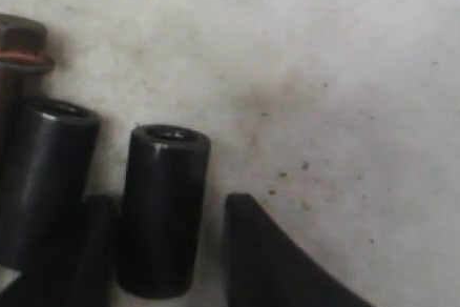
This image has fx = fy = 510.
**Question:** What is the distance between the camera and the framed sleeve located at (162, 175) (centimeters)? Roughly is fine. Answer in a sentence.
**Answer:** Along the camera's viewing axis, the framed sleeve located at (162, 175) is 11 cm out.

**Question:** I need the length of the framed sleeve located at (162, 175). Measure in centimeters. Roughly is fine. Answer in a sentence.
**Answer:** The estimate for the length of the framed sleeve located at (162, 175) is 4 cm.

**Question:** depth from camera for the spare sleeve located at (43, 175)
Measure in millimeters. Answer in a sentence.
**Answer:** Seen from the camera, the spare sleeve located at (43, 175) lies at a depth of 104 mm.

